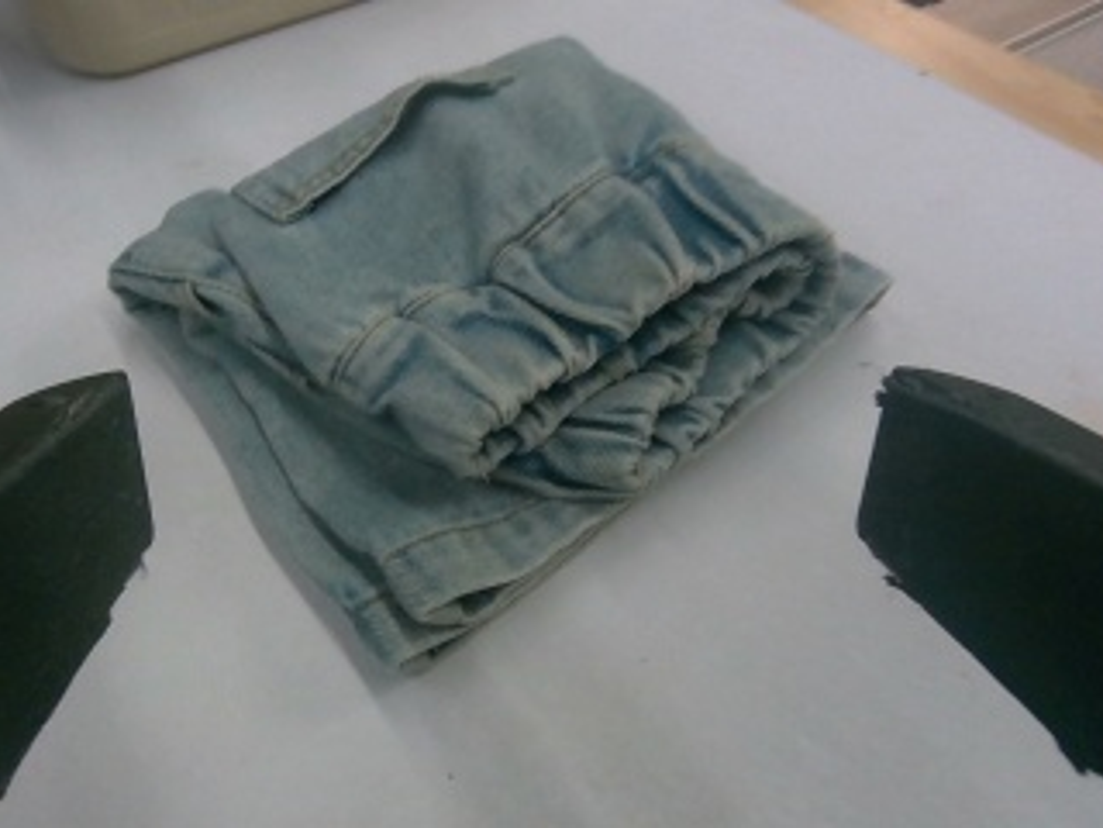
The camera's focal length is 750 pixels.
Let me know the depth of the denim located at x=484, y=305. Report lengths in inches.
7.9 in

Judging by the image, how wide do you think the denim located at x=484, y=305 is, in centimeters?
17.0 cm

